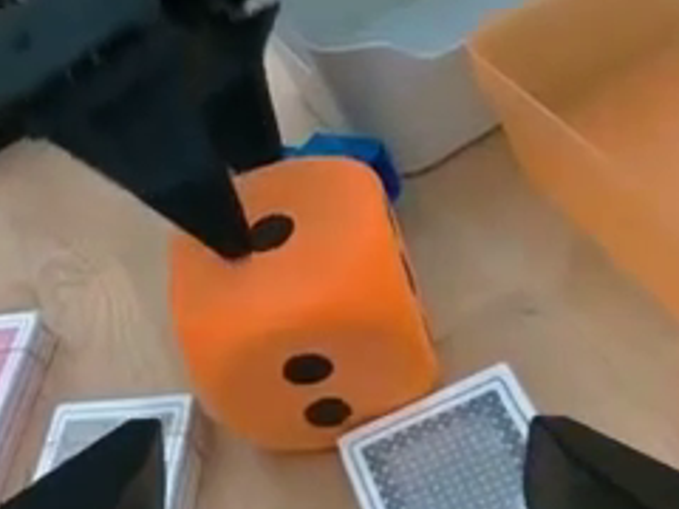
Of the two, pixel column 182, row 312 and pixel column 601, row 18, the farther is pixel column 601, row 18.
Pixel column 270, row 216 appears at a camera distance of 0.32 meters.
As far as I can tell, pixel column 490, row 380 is 0.33 meters from the camera.
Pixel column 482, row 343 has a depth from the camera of 0.36 meters.
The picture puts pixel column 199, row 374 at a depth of 0.31 meters.
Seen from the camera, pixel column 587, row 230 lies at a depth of 0.37 meters.
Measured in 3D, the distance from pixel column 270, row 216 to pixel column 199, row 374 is 0.06 meters.
